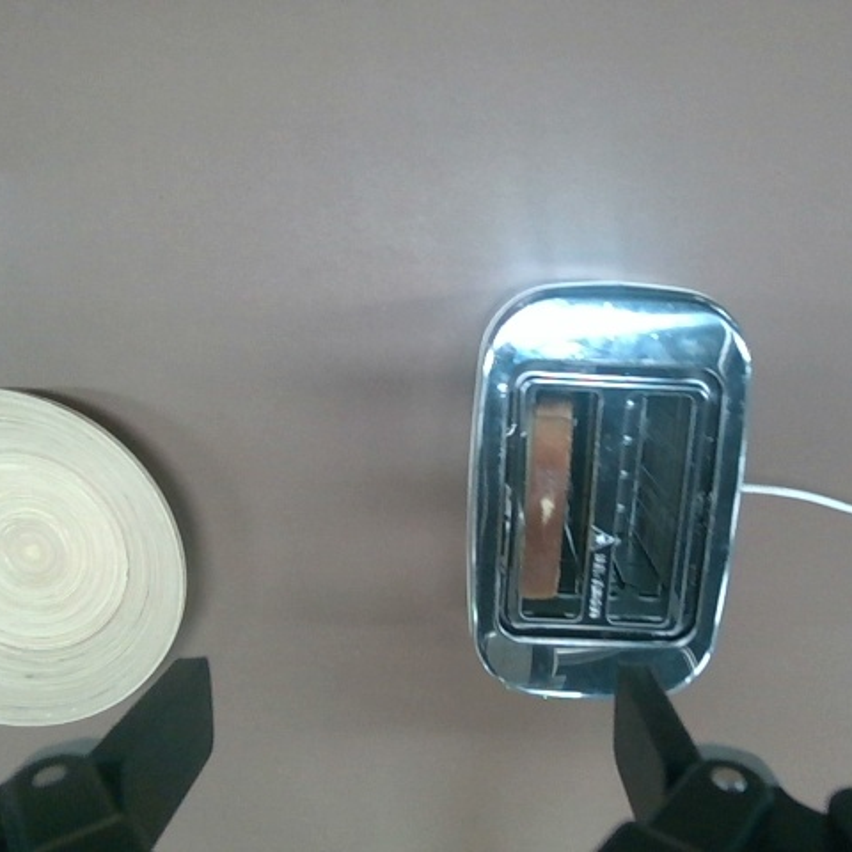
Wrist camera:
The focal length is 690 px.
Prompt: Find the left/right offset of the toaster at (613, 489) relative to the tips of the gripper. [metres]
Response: Right by 0.098 metres

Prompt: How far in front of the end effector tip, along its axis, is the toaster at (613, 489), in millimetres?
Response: 232 millimetres

